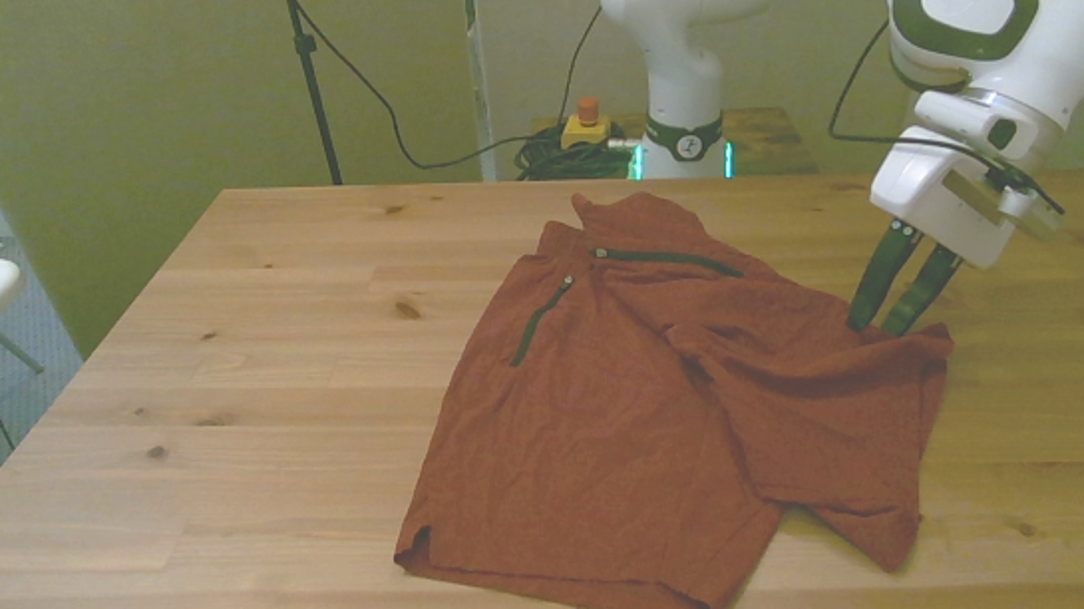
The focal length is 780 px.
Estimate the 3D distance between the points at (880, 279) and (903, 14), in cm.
22.3
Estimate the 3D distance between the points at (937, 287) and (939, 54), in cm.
20.6
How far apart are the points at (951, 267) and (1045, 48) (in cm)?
19.8
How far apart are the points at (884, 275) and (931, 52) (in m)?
0.191
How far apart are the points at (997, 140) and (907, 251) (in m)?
0.110
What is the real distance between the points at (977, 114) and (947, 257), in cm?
15.6
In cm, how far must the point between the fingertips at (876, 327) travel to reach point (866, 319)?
4.3
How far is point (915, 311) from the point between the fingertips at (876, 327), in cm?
4.3
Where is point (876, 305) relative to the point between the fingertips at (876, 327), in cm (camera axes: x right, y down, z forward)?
-1.5, -2.3, -3.8
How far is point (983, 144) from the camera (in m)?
0.598
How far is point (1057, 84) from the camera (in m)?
0.612
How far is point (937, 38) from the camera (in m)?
0.637
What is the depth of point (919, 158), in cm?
60.2
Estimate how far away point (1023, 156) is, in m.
0.617
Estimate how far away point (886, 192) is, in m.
0.612
